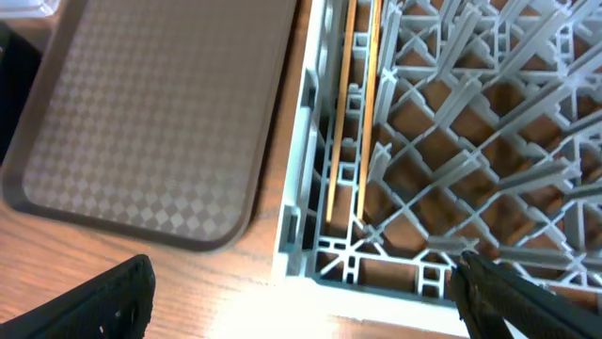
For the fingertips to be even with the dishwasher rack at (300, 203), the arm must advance 105 mm.
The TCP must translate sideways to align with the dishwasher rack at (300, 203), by 1 mm to the right.
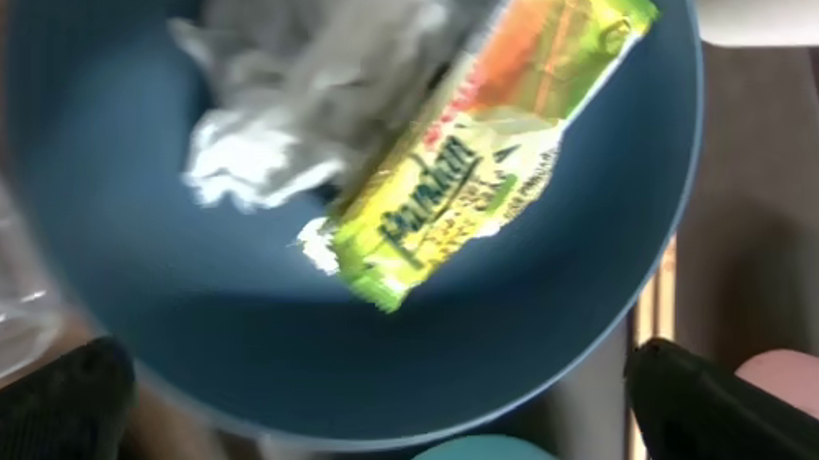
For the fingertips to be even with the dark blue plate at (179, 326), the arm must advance 55 mm.
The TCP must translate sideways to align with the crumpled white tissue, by 15 mm to the left.
